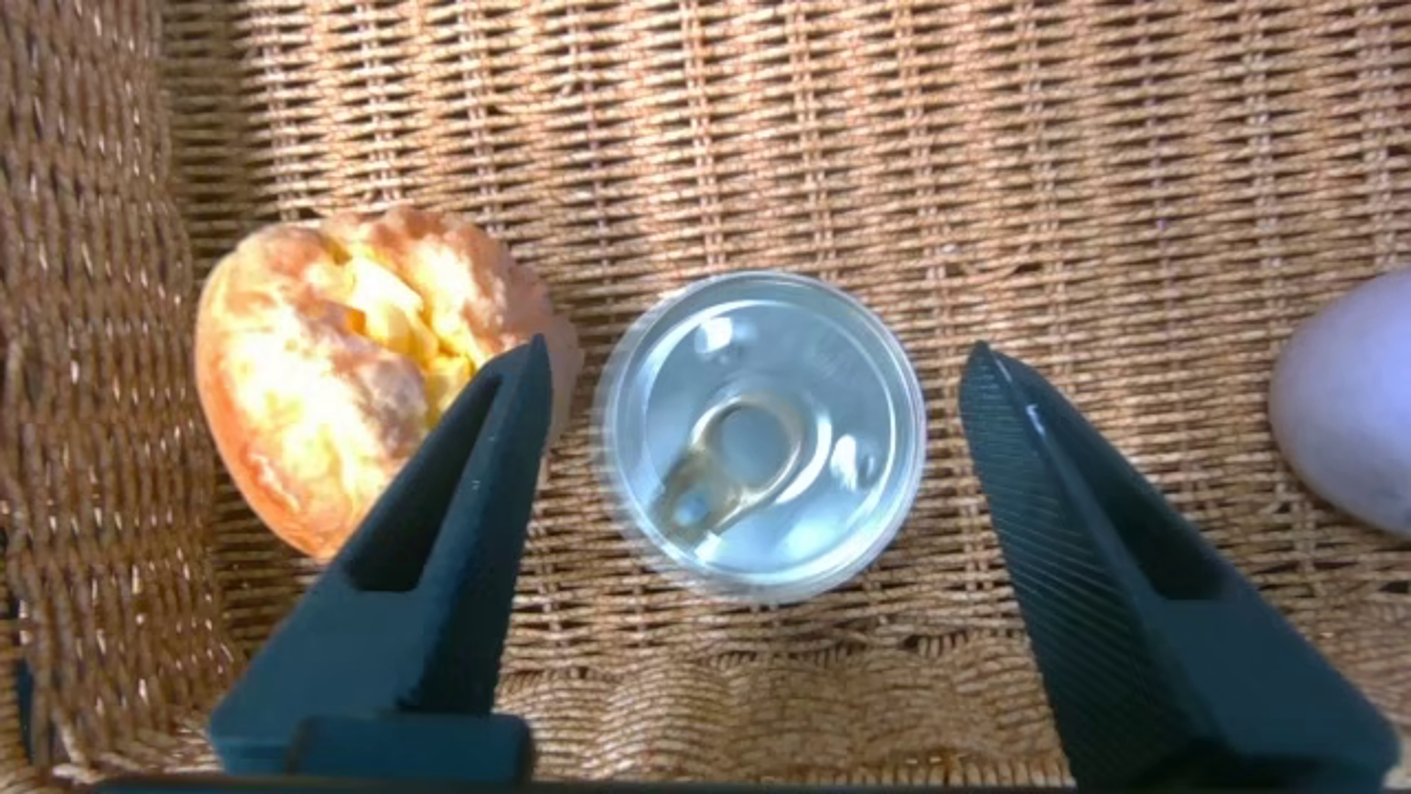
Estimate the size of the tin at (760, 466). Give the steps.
Actual size ≈ 7.0 cm
Edge pixels: (760, 272), (760, 601)
Apparent size = 601 - 272 = 329 px
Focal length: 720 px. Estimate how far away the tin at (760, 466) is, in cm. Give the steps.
Distance from the camera = focal length * actual size / apparent size = 720 * 7.0 / 329 = 15.3 cm
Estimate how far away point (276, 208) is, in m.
0.200
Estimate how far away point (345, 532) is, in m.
0.130
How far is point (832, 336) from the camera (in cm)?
14.8
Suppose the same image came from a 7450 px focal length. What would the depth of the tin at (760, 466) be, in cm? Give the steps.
Distance from the camera = focal length * actual size / apparent size = 7450 * 7.0 / 329 = 158.5 cm
